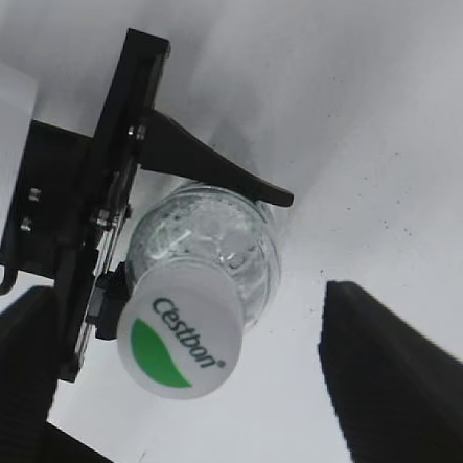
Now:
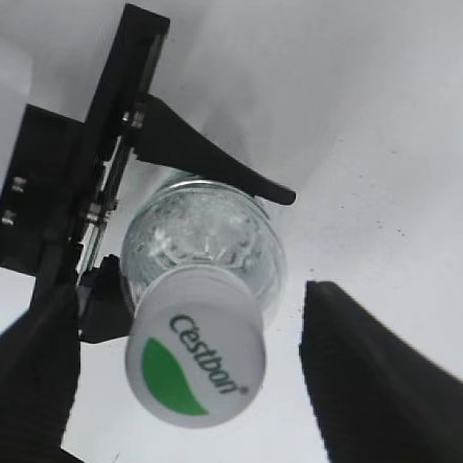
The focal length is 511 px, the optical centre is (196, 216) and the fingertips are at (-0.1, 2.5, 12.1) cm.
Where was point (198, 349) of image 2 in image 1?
[178, 327]
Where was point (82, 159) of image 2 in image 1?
[90, 170]
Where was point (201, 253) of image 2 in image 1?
[195, 251]
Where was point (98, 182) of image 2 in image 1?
[109, 191]
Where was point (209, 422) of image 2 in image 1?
[193, 394]
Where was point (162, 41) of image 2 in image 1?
[163, 60]
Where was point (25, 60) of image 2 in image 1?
[31, 83]
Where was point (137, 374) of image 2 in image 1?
[127, 351]
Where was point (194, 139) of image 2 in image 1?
[196, 148]
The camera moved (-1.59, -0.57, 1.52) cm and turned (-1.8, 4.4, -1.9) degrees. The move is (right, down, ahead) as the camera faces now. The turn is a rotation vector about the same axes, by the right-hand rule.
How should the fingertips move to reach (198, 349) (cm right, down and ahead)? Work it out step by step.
In image 1: (178, 327)
Lens distortion: small
Corrected for the turn = (178, 327) rotated by (1.8, -4.4, 1.9) degrees = (135, 310)
Shift in x = 135 - 198 = -63 px
Pixels from centre = 135 - 196 = -61 px
Depth = (focal length · move right - pixels from centre · move ahead) / shift = (511 · (-1.59) - (-61) · 1.52) / (-63) = (-812.49 - (-92.72)) / (-63) = -719.77 / (-63) = 11.4 cm
Right of the camera = (x - centre x) · depth / focal length = (198 - 196) · 11.4 / 511 = 0.0 cm
Down from the camera = (y - centre y) · depth / focal length = (349 - 216) · 11.4 / 511 = 3.0 cm
Offset = (right, down, depth) - fingertips = (0.0, 3.0, 11.4) - (-0.1, 2.5, 12.1) = (0.1, 0.5, -0.7) cm
Between the fingers? yes
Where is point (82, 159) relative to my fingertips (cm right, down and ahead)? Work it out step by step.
In image 1: (90, 170)
Lens distortion: small
Corrected for the turn = (90, 170) rotated by (1.8, -4.4, 1.9) degrees = (50, 148)
Shift in x = 50 - 82 = -32 px
Pixels from centre = 50 - 196 = -146 px
Depth = (focal length · move right - pixels from centre · move ahead) / shift = (511 · (-1.59) - (-146) · 1.52) / (-32) = (-812.49 - (-221.92)) / (-32) = -590.57 / (-32) = 18.5 cm
Right of the camera = (x - centre x) · depth / focal length = (82 - 196) · 18.5 / 511 = -4.1 cm
Down from the camera = (y - centre y) · depth / focal length = (159 - 216) · 18.5 / 511 = -2.1 cm
Offset = (right, down, depth) - fingertips = (-4.1, -2.1, 18.5) - (-0.1, 2.5, 12.1) = (-4.0, -4.6, 6.4) cm
Between the fingers? no
